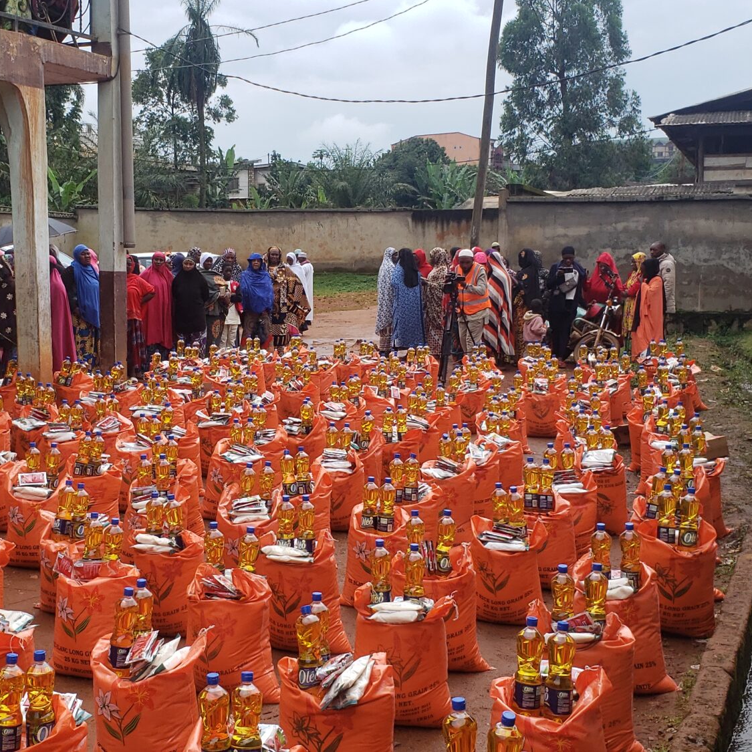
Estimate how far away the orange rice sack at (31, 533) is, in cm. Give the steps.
Edges: (35, 495), (31, 567)
Actual size ≈ 36.5 cm
Size in the image = √((35 - 31)² + (567 - 495)²) = 72 px
Focal length ≈ 1100 px
Depth = focal length · actual size / size in the image = 1100 · 36.5 / 72 = 557.6 cm
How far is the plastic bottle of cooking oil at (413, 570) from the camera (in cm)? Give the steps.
Edges: (415, 543), (414, 598)
Actual size ≈ 20.7 cm
Size in the image = √((415 - 414)² + (598 - 543)²) = 55 px
Depth = focal length · actual size / size in the image = 1100 · 20.7 / 55 = 414.0 cm
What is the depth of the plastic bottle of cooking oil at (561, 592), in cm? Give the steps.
Edges: (563, 563), (562, 620)
Actual size ≈ 20.1 cm
Size in the image = √((563 - 562)² + (620 - 563)²) = 57 px
Depth = focal length · actual size / size in the image = 1100 · 20.1 / 57 = 387.9 cm
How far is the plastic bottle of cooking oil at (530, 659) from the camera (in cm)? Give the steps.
Edges: (532, 616), (525, 713)
Actual size ≈ 28.8 cm
Size in the image = √((532 - 525)² + (713 - 616)²) = 97 px
Depth = focal length · actual size / size in the image = 1100 · 28.8 / 97 = 326.6 cm
